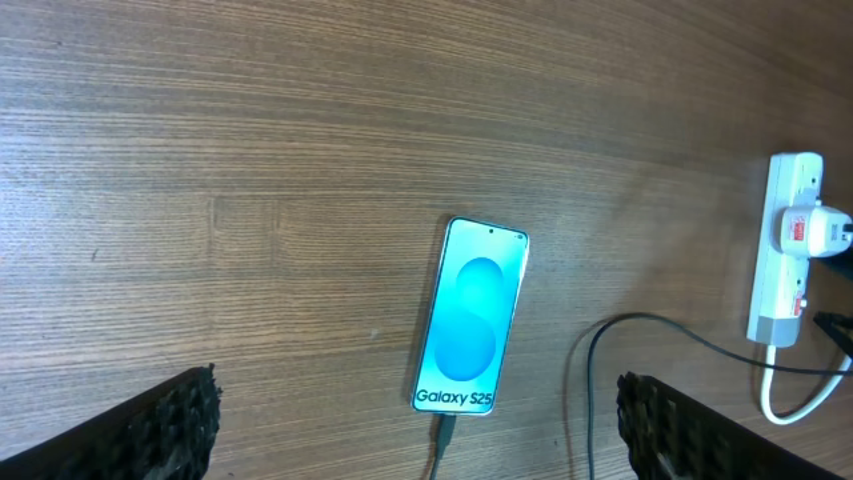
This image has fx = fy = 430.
Based on the photo, the length of the blue-screened smartphone is estimated at 6 inches.
The photo places the blue-screened smartphone at a depth of 13 inches.
